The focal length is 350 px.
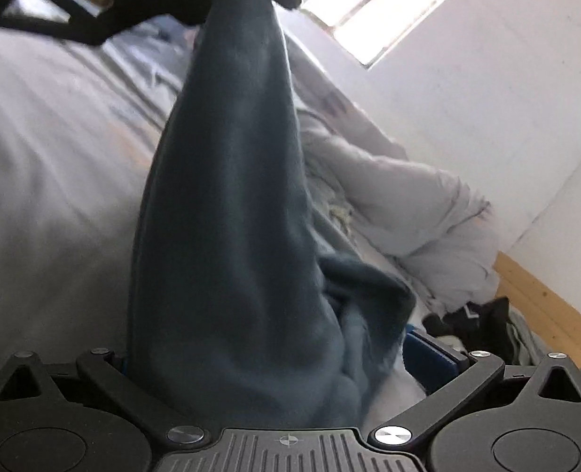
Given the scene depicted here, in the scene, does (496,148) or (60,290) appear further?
(496,148)

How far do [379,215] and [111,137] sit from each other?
0.806 metres

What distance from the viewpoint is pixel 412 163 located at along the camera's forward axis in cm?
98.4

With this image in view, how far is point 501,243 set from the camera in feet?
5.232

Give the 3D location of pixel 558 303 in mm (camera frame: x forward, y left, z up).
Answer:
(1068, -1043, -250)

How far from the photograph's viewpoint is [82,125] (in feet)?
0.771

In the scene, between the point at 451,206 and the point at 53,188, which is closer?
the point at 53,188

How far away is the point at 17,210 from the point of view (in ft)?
0.427

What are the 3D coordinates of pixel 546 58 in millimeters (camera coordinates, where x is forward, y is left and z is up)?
(1293, -1316, 936)

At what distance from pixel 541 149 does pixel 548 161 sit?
7.5 centimetres

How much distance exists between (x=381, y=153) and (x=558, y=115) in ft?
3.877

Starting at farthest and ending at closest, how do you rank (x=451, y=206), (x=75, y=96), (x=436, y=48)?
(x=436, y=48)
(x=451, y=206)
(x=75, y=96)

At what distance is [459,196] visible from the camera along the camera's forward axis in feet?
3.412

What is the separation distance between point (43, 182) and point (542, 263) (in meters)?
1.755

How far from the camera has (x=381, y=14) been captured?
55.02 inches

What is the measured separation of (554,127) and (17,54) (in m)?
2.044

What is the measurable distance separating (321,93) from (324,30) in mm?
602

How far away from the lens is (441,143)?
1474mm

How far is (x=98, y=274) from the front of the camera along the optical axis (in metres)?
0.151

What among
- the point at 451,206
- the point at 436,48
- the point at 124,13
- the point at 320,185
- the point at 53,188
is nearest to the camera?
the point at 124,13

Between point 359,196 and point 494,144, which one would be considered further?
point 494,144

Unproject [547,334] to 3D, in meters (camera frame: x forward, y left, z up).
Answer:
(1.016, -0.953, -0.351)

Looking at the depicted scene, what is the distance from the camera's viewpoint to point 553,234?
53.85 inches
